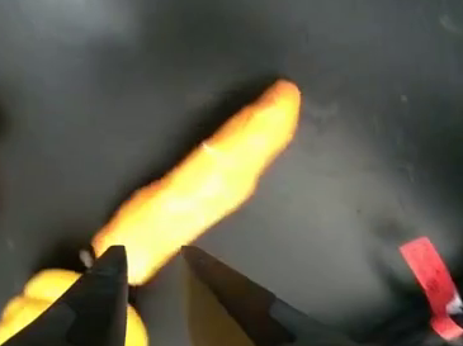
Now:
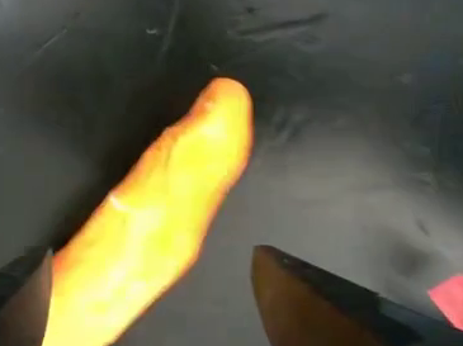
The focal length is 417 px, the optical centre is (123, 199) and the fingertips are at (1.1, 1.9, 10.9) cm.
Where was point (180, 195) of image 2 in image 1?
[250, 152]
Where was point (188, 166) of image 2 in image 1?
[257, 134]
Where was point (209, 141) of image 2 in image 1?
[273, 119]
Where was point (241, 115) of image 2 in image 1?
[294, 106]
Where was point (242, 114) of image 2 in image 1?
[295, 105]
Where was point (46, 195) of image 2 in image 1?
[144, 142]
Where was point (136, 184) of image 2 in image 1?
[221, 139]
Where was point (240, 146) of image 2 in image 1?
[291, 124]
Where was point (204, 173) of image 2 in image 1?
[268, 140]
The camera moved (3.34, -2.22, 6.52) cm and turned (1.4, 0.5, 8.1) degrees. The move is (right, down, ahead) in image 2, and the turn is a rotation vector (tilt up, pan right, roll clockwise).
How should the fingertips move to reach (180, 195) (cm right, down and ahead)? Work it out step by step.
Same point in image 1: (250, 152)
Lens distortion: small
With the camera's turn undone = (250, 152) rotated by (-1.4, -0.5, -8.1) degrees = (239, 145)
Parallax in x = 239 - 180 = 59 px
Pixels from centre = 239 - 123 = 116 px
Depth = (focal length * move right - pixels from centre * move ahead) / parallax = (417 * 3.34 - 116 * 6.52) / 59 = (1392.78 - 756.32) / 59 = 636.46 / 59 = 10.8 cm
Right of the camera = (x - centre x) * depth / focal length = (180 - 123) * 10.8 / 417 = 1.5 cm
Down from the camera = (y - centre y) * depth / focal length = (195 - 199) * 10.8 / 417 = -0.1 cm
From the fingertips = (right, down, depth) - fingertips = (1.5, -0.1, 10.8) - (1.1, 1.9, 10.9) = (0.4, -2.0, -0.1) cm
Would the fingertips close on that exact spot? no
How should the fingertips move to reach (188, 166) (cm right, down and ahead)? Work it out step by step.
Same point in image 1: (257, 134)
Lens distortion: small
With the camera's turn undone = (257, 134) rotated by (-1.4, -0.5, -8.1) degrees = (243, 127)
Parallax in x = 243 - 188 = 55 px
Pixels from centre = 243 - 123 = 120 px
Depth = (focal length * move right - pixels from centre * move ahead) / parallax = (417 * 3.34 - 120 * 6.52) / 55 = (1392.78 - 782.4) / 55 = 610.38 / 55 = 11.1 cm
Right of the camera = (x - centre x) * depth / focal length = (188 - 123) * 11.1 / 417 = 1.7 cm
Down from the camera = (y - centre y) * depth / focal length = (166 - 199) * 11.1 / 417 = -0.9 cm
From the fingertips = (right, down, depth) - fingertips = (1.7, -0.9, 11.1) - (1.1, 1.9, 10.9) = (0.6, -2.8, 0.2) cm
Would the fingertips close on that exact spot? no
